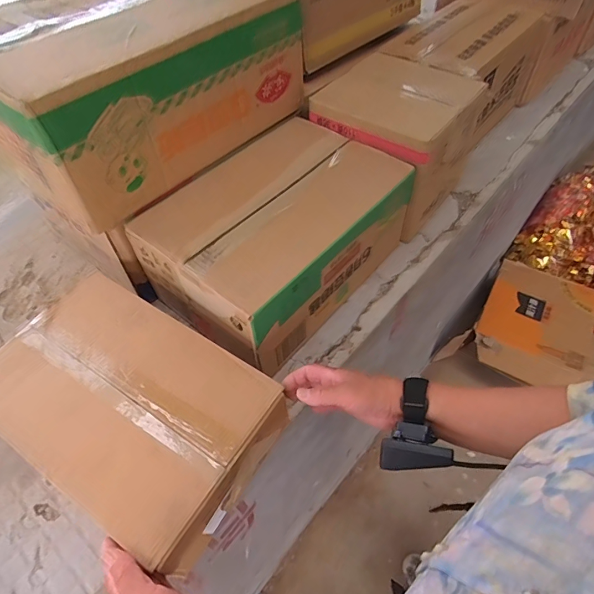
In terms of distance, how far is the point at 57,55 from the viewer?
1.638 ft

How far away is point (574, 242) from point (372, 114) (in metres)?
1.28

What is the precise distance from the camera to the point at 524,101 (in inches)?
41.47

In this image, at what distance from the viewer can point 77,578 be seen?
1.567 feet

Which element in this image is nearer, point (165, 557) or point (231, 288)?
point (165, 557)

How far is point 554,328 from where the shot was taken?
1379 mm

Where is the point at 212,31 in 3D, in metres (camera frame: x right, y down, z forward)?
(-0.107, -0.340, 0.547)

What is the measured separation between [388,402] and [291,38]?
55.9cm

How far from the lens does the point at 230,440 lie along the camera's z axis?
0.45m

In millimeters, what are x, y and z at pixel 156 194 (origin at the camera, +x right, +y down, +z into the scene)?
(-201, -146, 613)

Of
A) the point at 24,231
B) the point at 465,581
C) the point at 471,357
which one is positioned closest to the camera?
the point at 465,581

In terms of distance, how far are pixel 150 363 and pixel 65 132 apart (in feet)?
0.91

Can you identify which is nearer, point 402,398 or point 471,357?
point 402,398

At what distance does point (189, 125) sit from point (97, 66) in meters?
0.14

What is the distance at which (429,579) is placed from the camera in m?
0.26

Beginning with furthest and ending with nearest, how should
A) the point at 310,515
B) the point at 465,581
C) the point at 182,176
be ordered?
the point at 310,515, the point at 182,176, the point at 465,581

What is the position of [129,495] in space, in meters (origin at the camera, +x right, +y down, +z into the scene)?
(-0.171, 0.203, 0.431)

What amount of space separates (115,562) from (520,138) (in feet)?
3.59

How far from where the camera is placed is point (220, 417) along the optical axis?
474 mm

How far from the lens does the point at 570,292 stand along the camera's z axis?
1386mm

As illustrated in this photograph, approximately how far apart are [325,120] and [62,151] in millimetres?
412

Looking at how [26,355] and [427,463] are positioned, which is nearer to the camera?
[427,463]

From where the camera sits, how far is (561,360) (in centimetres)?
123.8
